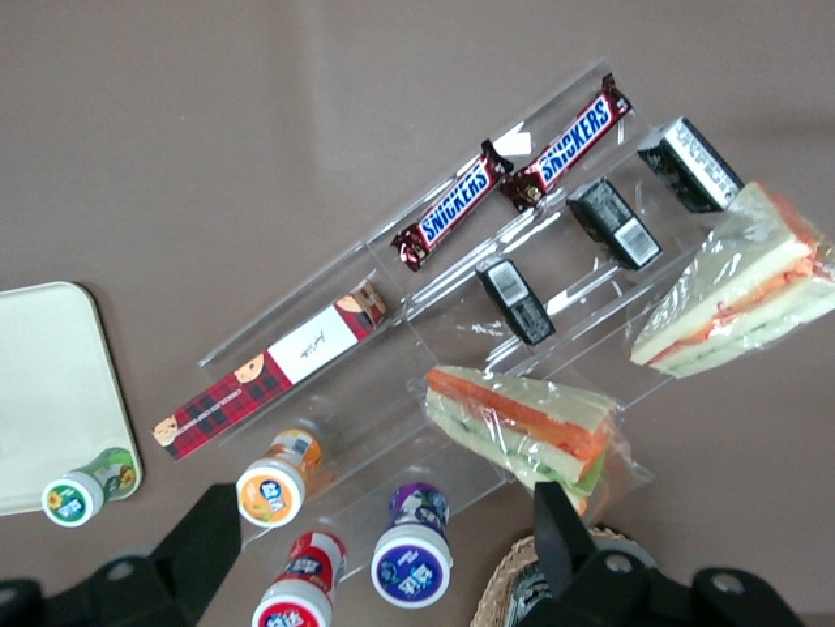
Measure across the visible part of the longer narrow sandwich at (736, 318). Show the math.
Actual size ≈ 12.1 cm
Opposite edges: (699, 371), (807, 222)
Size in pixels = sqrt((807 - 699)^2 + (371 - 222)^2) = 184 px
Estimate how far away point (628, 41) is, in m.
0.485
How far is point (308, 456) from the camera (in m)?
0.459
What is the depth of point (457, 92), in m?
0.506
